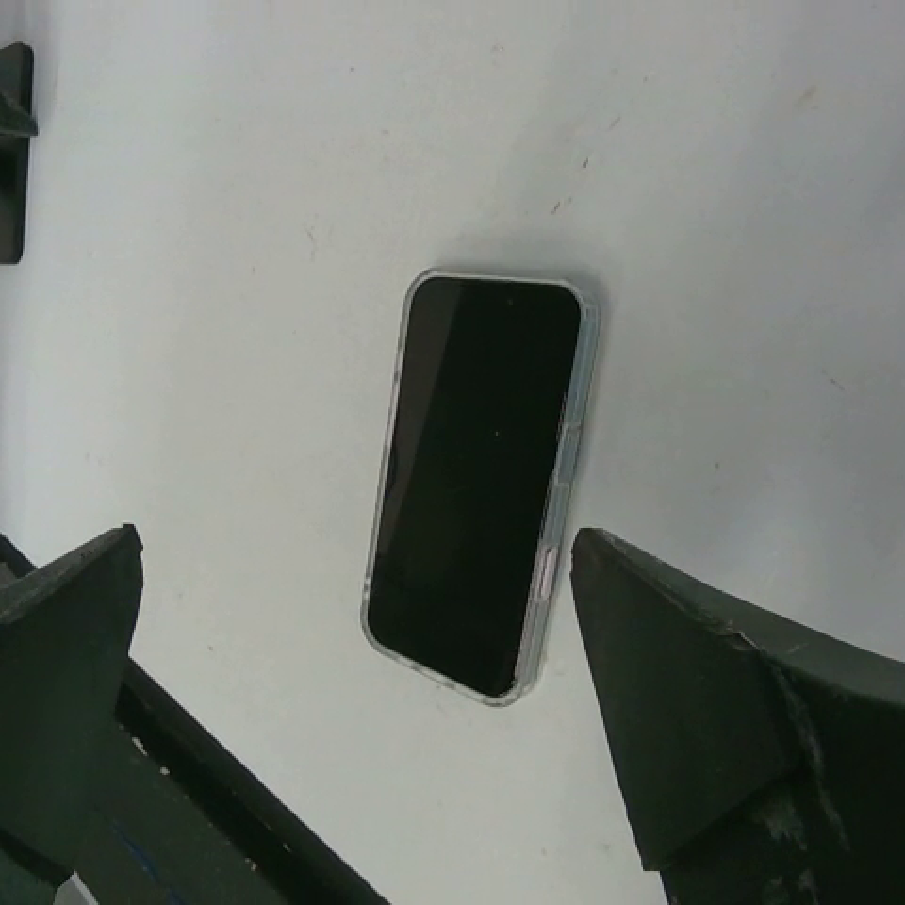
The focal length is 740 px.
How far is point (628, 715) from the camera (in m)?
0.12
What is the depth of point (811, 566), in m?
0.20
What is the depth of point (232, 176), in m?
0.36
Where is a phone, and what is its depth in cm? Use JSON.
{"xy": [494, 359], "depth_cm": 25.6}
